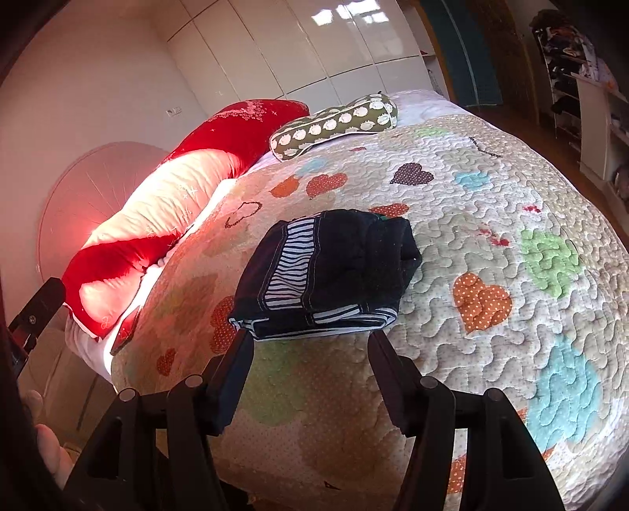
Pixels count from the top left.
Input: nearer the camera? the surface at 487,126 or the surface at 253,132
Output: the surface at 487,126
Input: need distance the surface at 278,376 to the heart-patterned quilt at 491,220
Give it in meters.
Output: 0.287 m
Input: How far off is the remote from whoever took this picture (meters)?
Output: remote not found
